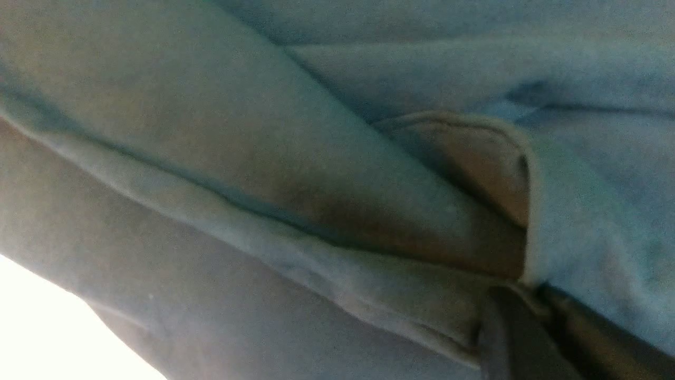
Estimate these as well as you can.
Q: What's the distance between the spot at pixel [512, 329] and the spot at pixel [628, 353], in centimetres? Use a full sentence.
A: Measured point to point, the spot at pixel [512, 329] and the spot at pixel [628, 353] are 2.0 cm apart.
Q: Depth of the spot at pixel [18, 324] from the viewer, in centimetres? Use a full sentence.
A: In this image, the depth of the spot at pixel [18, 324] is roughly 19.1 cm.
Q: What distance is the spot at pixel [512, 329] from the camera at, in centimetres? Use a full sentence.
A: The camera sees the spot at pixel [512, 329] at a depth of 9.2 cm.
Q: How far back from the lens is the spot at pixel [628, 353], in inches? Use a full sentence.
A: Looking through the camera, the spot at pixel [628, 353] is about 3.4 in away.
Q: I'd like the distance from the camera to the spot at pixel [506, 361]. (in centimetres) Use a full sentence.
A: The range from the camera to the spot at pixel [506, 361] is 8.5 cm.
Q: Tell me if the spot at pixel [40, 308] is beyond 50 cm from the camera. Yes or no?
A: No
